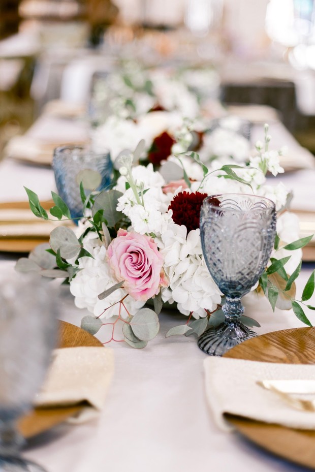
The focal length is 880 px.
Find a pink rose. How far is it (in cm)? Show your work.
Pixel: (136, 264)
Endpoints: (119, 229), (153, 295)
Size in the image = sqrt((153 - 119)^2 + (295 - 229)^2) = 74 px
Real size: about 7.9 cm
Depth = focal length * real size / size in the image = 880 * 7.9 / 74 = 93.9 cm
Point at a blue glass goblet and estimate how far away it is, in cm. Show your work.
Pixel: (234, 259)
Endpoints: (221, 355), (242, 195)
Size in the image = sqrt((242 - 221)^2 + (355 - 195)^2) = 161 px
Real size: about 16.5 cm
Depth = focal length * real size / size in the image = 880 * 16.5 / 161 = 90.2 cm
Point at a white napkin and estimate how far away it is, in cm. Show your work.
Pixel: (78, 379)
Endpoints: (36, 406), (112, 353)
Size in the image = sqrt((112 - 36)^2 + (406 - 353)^2) = 93 px
Real size: about 8.6 cm
Depth = focal length * real size / size in the image = 880 * 8.6 / 93 = 81.4 cm
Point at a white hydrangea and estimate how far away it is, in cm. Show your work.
Pixel: (187, 272)
Endpoints: (171, 222), (200, 316)
Size in the image = sqrt((200 - 171)^2 + (316 - 222)^2) = 98 px
Real size: about 10.5 cm
Depth = focal length * real size / size in the image = 880 * 10.5 / 98 = 94.3 cm
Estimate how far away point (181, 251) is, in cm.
93.9
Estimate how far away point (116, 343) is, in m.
0.971
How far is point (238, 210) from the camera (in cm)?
92.5
